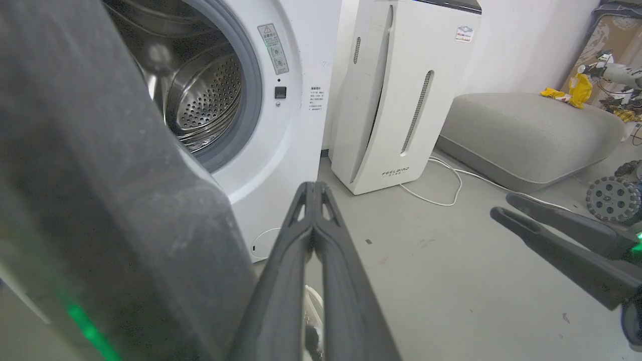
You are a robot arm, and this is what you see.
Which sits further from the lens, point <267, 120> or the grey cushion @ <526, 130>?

The grey cushion @ <526, 130>

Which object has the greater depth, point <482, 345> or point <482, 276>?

Point <482, 276>

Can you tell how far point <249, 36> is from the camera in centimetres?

Around 38.5 centimeters

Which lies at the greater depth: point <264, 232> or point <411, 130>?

Point <411, 130>

